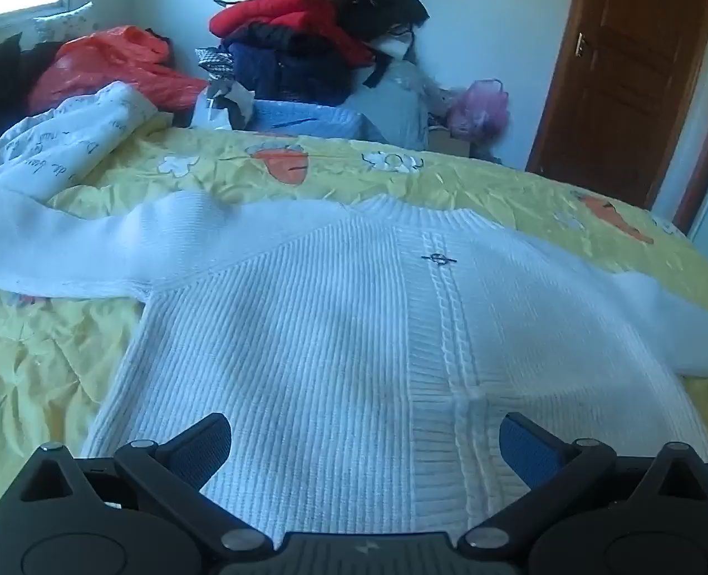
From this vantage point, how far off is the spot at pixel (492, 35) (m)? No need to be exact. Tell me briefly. The estimated depth of the spot at pixel (492, 35) from the camera is 1.83 metres.
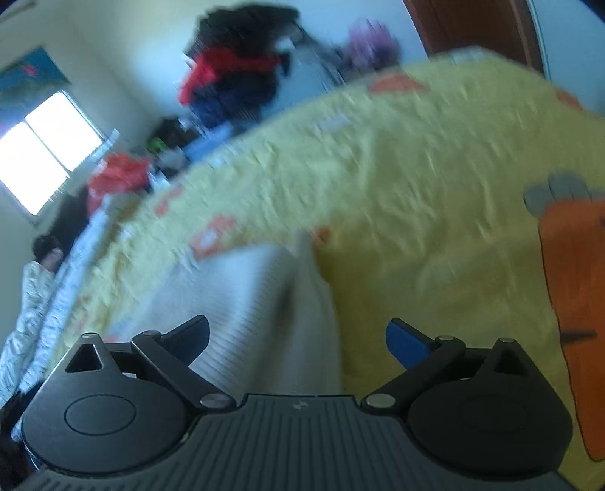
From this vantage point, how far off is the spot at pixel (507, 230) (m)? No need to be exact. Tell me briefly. The estimated depth of the spot at pixel (507, 230) from the camera is 0.17 metres.
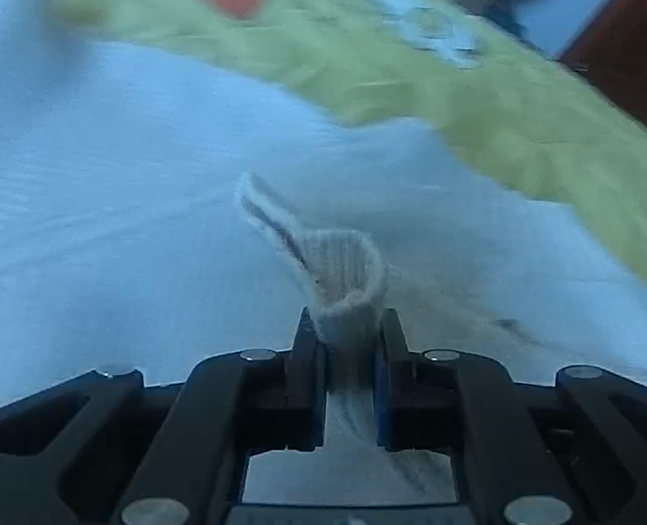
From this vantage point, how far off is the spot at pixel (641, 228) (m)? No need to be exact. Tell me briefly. The estimated depth of the spot at pixel (641, 228) from the camera is 0.43 metres.
